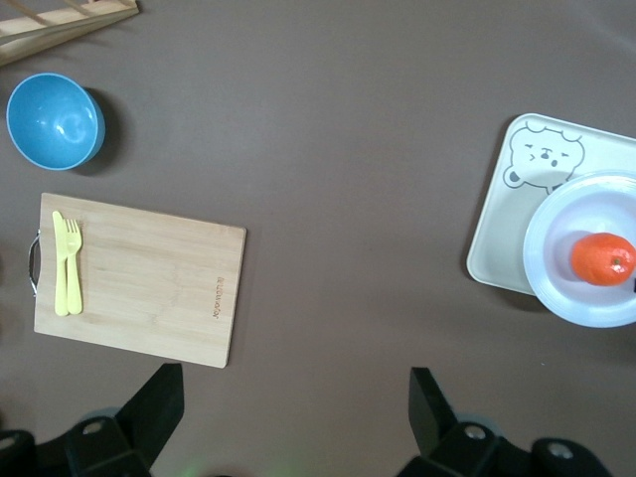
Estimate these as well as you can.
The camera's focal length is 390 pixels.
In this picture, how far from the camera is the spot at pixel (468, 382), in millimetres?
643 millimetres
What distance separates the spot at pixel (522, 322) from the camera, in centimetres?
62.5 centimetres
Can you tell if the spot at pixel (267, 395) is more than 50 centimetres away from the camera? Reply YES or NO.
YES
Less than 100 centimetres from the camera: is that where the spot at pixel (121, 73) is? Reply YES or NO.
YES
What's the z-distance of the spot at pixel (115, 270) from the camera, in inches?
24.5 inches
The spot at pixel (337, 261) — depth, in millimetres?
620 millimetres
